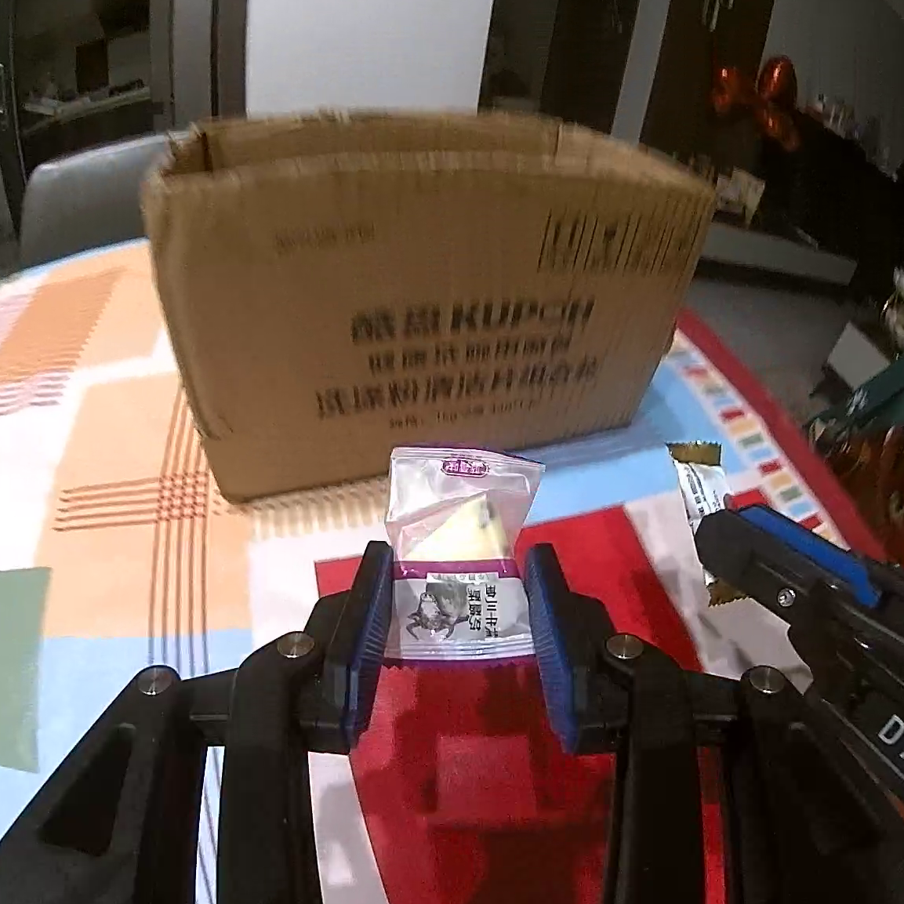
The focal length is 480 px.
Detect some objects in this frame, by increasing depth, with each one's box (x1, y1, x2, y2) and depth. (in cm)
- brown cardboard box: [143, 114, 713, 502]; 15.7 cm
- red balloon: [757, 56, 798, 110]; 159.0 cm
- red balloon: [758, 103, 801, 152]; 160.1 cm
- red balloon: [711, 67, 754, 115]; 163.0 cm

